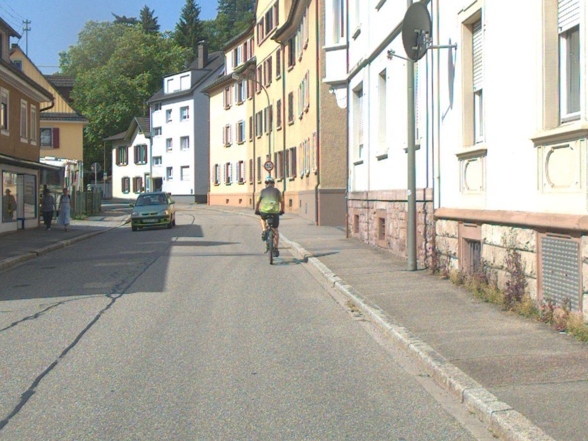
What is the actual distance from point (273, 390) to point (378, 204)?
1339cm

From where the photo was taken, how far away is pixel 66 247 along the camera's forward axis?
25516 mm

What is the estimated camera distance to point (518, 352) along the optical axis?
7665 millimetres

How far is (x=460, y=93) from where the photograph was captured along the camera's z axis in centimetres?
1287

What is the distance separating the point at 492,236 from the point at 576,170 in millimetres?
2611

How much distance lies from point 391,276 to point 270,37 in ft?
133

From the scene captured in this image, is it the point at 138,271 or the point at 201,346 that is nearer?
the point at 201,346

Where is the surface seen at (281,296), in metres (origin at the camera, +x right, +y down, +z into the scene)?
(-0.19, 1.06, 12.69)

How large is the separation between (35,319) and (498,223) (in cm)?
591

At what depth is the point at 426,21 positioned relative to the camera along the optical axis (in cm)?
1316

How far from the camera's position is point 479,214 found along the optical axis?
11.6m

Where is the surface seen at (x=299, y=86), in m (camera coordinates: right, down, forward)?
(0.30, -6.52, 43.98)

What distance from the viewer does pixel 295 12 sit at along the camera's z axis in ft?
137

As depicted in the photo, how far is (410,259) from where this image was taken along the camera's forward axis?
581 inches

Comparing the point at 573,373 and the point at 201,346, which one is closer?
the point at 573,373

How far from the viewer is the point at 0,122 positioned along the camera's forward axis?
28.4 meters

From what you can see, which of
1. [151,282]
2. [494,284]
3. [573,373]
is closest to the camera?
[573,373]

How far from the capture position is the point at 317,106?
33.8m

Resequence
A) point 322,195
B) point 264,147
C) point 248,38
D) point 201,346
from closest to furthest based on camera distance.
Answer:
1. point 201,346
2. point 322,195
3. point 264,147
4. point 248,38

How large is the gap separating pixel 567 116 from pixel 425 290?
11.8ft

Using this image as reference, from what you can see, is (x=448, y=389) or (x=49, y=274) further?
(x=49, y=274)

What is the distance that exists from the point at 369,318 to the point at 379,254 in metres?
7.73

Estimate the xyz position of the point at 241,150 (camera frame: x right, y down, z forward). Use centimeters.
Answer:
(-396, -496, 6410)
